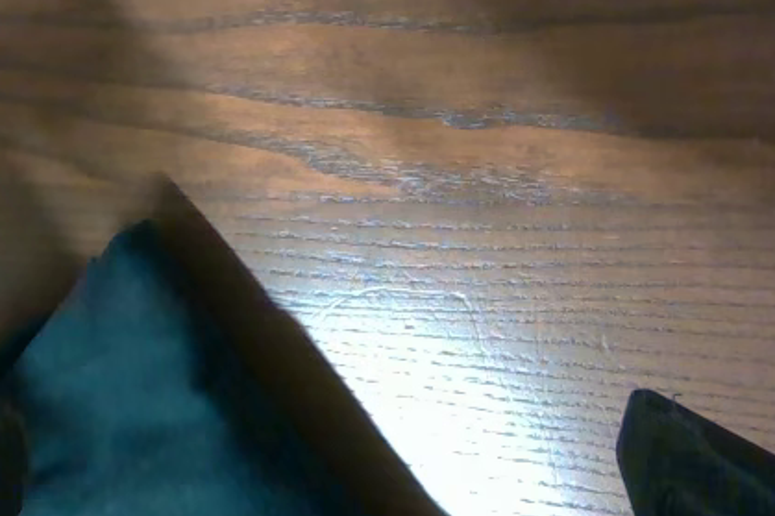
<question>How far is the fabric @ <178, 474> beyond where the jaws currently end, along the gripper axis in centimeters?</question>
<answer>6.5cm</answer>
<question>image from the wrist: is it up or down to get on the fabric @ <178, 474></question>
<answer>Down</answer>
<question>teleop check: sideways distance from claw to the fabric @ <178, 474> in centimeters?</question>
<answer>4.4cm left</answer>
